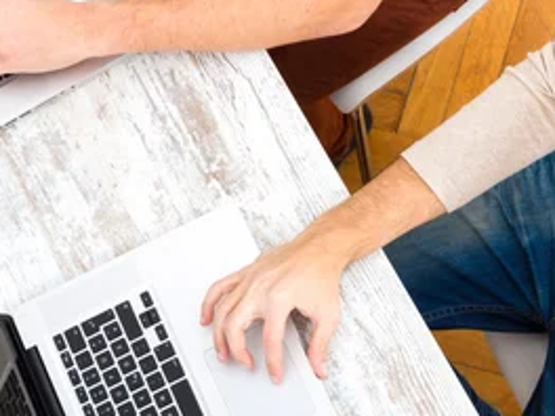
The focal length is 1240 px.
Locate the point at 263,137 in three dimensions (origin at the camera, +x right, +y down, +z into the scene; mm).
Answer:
(-13, -70, 1241)

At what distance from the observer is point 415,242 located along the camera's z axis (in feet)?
4.89

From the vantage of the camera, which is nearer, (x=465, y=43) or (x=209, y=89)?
(x=209, y=89)

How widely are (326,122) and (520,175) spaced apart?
0.53 metres

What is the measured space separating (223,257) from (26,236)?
21cm

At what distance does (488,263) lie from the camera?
4.82 feet

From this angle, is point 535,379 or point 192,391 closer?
point 192,391

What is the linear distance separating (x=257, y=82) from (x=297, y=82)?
324 mm

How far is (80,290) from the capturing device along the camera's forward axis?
1230 millimetres

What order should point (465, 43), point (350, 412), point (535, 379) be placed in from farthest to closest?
point (465, 43) → point (535, 379) → point (350, 412)

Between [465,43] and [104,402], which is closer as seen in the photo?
[104,402]

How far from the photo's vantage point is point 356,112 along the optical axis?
174 cm

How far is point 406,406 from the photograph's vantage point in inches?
45.1

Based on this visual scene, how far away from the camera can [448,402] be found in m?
1.14

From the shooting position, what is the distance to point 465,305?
148cm

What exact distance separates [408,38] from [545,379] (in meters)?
0.47

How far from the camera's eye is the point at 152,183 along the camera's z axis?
1255 millimetres

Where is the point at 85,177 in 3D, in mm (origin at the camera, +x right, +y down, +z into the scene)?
(-192, -31, 1272)

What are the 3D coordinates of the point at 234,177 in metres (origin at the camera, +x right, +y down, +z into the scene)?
(-0.04, -0.03, 1.24)

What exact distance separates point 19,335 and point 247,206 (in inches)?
9.8

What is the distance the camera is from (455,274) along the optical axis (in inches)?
58.1

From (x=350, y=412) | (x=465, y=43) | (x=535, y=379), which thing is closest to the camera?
(x=350, y=412)

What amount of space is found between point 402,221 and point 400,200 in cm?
3
